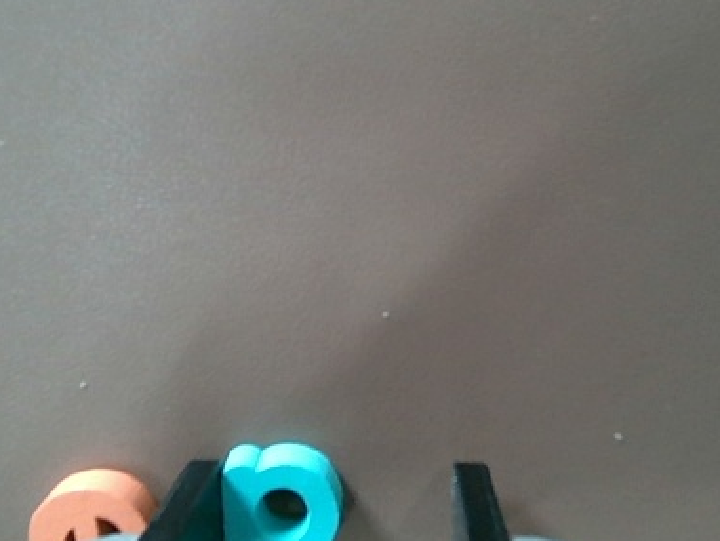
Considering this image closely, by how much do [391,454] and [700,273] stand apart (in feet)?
0.246

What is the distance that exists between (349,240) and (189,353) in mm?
41

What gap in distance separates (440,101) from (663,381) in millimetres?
76

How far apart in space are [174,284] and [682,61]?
11.1 cm

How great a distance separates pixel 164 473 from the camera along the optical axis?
0.162 metres

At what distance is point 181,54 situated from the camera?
141 millimetres

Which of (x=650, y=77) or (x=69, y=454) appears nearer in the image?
(x=650, y=77)

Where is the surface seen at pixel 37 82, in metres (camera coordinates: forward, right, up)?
(0.143, -0.063, 0.037)

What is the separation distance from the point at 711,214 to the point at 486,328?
0.169 feet

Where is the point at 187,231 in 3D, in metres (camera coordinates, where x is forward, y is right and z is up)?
(0.149, -0.035, 0.008)

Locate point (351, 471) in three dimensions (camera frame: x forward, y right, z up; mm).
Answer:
(161, -2, -43)

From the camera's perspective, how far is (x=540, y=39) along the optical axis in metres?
0.140

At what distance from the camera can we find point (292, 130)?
0.474 feet

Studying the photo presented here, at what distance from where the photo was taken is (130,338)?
0.508ft

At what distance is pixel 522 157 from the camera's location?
0.145 metres

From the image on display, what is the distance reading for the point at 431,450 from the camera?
0.160m

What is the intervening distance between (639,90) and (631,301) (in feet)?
0.142

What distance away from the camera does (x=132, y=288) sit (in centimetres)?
15.2

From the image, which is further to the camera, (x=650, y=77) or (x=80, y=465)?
(x=80, y=465)

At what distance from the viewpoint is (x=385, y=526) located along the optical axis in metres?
0.164
